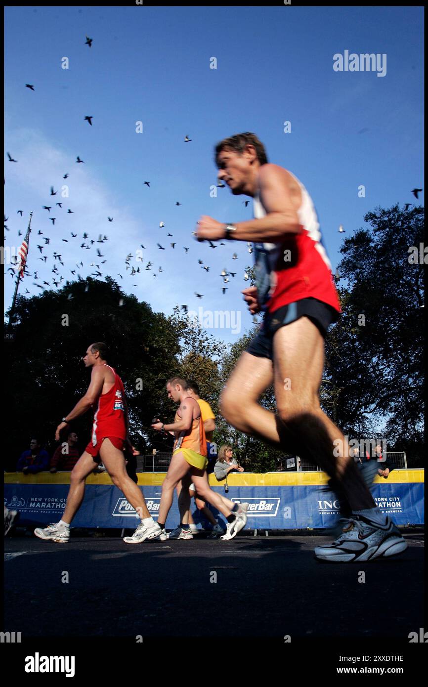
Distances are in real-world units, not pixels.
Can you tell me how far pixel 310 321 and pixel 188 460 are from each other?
4.60 meters

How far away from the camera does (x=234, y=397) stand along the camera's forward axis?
268 cm

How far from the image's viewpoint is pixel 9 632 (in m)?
1.42

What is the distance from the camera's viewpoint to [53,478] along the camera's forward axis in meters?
10.6

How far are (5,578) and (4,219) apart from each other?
170cm

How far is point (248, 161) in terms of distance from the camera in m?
2.89

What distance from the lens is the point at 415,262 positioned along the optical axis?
25.0 meters

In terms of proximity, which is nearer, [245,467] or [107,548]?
[107,548]

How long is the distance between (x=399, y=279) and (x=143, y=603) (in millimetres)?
28002

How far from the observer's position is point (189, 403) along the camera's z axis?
691 centimetres

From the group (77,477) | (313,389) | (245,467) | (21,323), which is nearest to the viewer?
(313,389)

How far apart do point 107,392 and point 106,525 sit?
17.9 ft

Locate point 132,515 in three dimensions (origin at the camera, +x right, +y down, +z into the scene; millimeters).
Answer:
(-1608, 3377, 10289)

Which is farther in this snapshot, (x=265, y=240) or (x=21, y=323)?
(x=21, y=323)

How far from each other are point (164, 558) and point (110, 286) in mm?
37470

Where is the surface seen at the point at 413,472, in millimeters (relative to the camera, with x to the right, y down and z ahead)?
(4238, 2740, 11094)

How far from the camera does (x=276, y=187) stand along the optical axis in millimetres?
2490

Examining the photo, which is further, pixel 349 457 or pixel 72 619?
pixel 349 457

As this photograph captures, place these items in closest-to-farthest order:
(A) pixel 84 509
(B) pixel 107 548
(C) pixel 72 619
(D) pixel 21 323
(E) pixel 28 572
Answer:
1. (C) pixel 72 619
2. (E) pixel 28 572
3. (B) pixel 107 548
4. (A) pixel 84 509
5. (D) pixel 21 323

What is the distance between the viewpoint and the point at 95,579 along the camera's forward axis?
250 cm

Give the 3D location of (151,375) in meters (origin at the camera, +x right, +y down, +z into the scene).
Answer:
(-4.17, 2.13, 34.94)

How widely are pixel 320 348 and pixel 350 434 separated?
24780mm

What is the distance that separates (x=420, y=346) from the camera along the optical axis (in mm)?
25922
